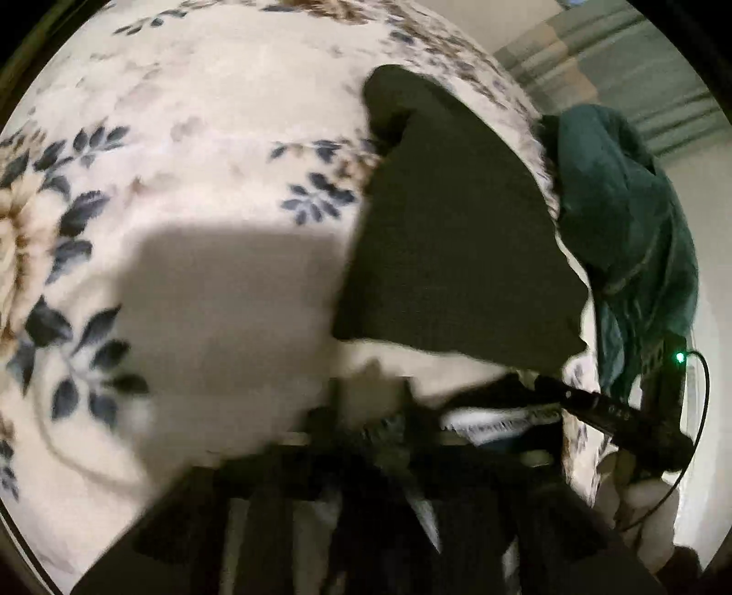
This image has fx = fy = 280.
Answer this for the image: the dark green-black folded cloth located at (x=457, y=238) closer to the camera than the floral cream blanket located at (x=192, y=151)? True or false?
False
